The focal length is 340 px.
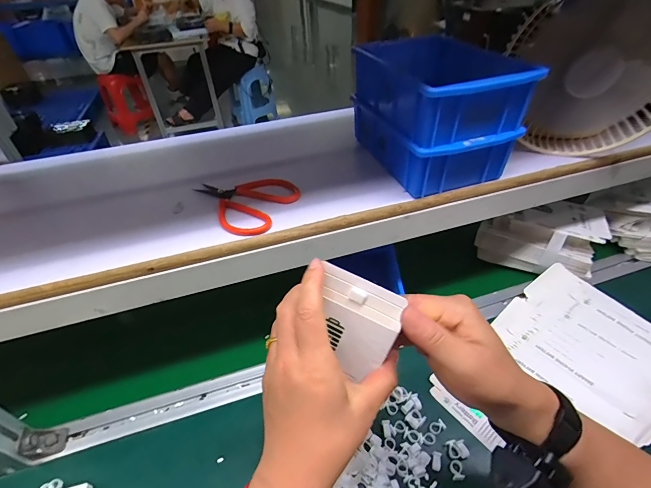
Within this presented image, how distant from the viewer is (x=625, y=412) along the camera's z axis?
0.39 m

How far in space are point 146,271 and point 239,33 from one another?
8.383 feet

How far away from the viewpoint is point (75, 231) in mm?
392

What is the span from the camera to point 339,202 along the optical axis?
446mm

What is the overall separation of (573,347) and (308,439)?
0.40m

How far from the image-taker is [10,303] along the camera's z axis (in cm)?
31.3

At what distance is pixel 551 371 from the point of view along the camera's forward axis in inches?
16.89

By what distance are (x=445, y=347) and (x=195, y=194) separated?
0.33m

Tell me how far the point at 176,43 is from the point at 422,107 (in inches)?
101.25

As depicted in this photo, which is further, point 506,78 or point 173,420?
point 173,420

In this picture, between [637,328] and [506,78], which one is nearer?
[506,78]

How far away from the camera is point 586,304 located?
496 millimetres

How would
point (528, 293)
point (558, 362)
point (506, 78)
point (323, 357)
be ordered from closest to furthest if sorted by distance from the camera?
point (323, 357) < point (506, 78) < point (558, 362) < point (528, 293)

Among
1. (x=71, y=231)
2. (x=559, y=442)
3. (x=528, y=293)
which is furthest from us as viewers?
(x=528, y=293)

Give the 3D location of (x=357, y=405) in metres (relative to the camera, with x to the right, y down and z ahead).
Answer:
(0.022, 0.115, 0.245)

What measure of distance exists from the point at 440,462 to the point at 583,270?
0.39 m

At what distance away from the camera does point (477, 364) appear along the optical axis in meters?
0.23

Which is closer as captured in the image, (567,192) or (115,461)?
(115,461)

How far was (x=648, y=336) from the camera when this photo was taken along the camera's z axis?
452 mm

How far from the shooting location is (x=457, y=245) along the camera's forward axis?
0.63 meters

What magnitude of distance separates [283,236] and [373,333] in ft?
0.50

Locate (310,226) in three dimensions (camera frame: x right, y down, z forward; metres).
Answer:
(-0.016, -0.019, 0.369)

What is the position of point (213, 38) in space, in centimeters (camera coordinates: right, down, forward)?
(-76.6, -141.1, 236.2)
